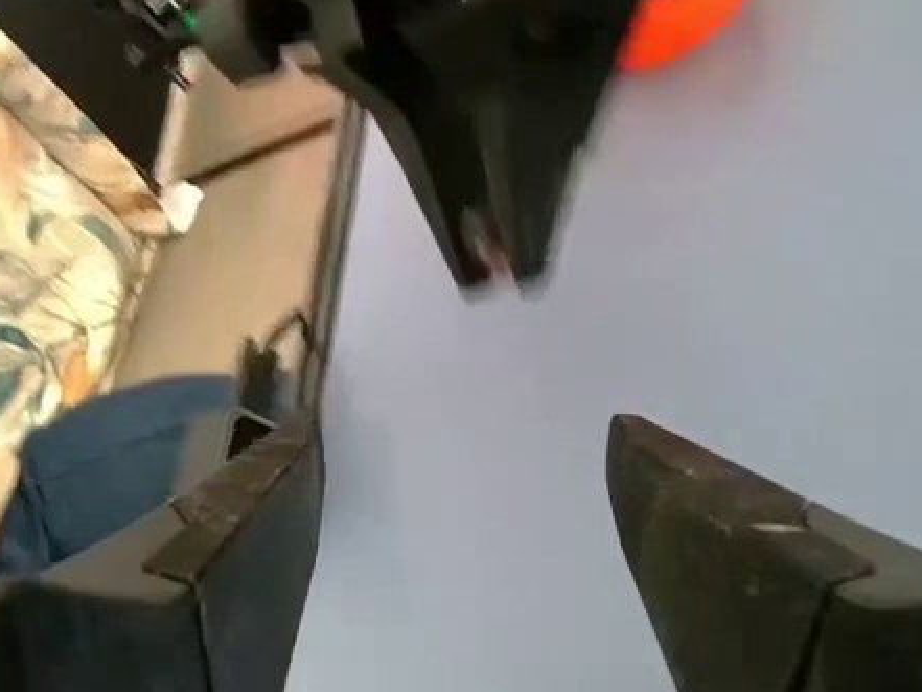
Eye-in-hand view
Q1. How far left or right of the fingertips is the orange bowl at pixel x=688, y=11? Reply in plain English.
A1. Approximately 11.4 centimetres to the right.

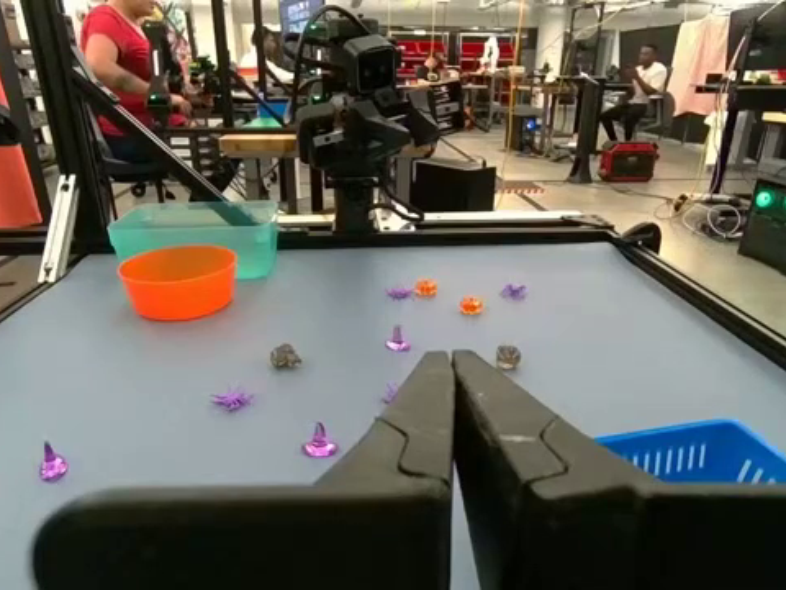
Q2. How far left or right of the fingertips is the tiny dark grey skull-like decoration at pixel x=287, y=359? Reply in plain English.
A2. Approximately 9.9 centimetres to the left.

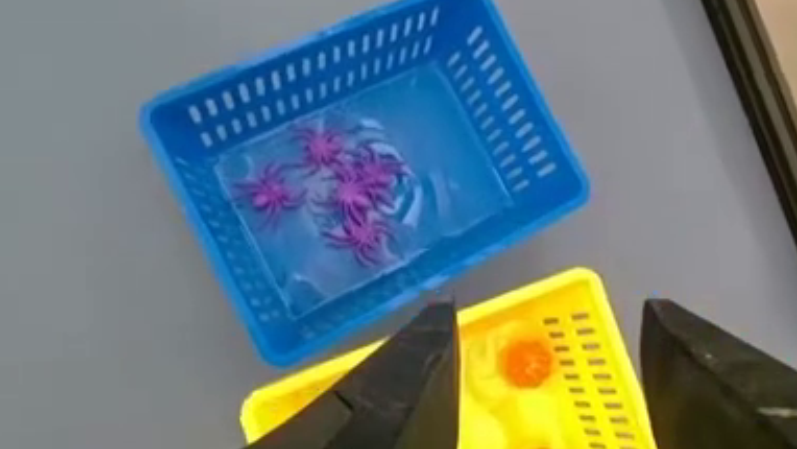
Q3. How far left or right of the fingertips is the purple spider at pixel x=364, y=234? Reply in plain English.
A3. Approximately 6.5 centimetres to the left.

